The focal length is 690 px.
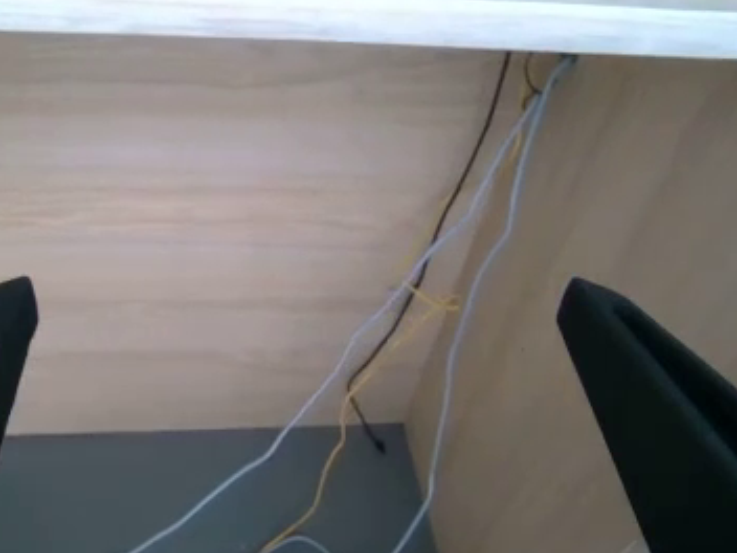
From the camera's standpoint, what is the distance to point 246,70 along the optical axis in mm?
798

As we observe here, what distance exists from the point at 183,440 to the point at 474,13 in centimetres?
104.7

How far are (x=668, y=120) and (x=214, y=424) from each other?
831mm

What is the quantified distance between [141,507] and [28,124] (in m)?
0.627

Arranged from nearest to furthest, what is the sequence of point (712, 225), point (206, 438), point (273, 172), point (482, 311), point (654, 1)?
point (654, 1)
point (712, 225)
point (273, 172)
point (482, 311)
point (206, 438)

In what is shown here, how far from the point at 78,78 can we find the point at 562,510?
28.38 inches

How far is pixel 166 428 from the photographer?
3.872 ft

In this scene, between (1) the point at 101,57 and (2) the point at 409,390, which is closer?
(1) the point at 101,57

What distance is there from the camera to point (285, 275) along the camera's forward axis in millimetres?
1006

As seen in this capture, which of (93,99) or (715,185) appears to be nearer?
(715,185)

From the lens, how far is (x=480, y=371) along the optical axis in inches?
39.56

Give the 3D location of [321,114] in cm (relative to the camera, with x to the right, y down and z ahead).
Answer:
(-5.7, -18.8, 85.4)

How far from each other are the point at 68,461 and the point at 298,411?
400mm

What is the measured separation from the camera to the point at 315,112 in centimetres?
85.0

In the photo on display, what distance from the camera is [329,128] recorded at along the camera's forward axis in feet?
2.852

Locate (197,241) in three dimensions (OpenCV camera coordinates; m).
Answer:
(-0.228, -0.043, 0.933)

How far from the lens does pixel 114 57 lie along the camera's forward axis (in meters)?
0.752

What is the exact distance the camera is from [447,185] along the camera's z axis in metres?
0.958

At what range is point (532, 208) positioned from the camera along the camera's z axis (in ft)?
2.906

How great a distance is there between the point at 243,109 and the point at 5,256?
1.228 ft

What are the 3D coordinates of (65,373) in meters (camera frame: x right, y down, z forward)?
(-0.471, 0.154, 1.042)

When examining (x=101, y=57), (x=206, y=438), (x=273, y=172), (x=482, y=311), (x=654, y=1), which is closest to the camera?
(x=654, y=1)

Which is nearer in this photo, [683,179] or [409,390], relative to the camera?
[683,179]
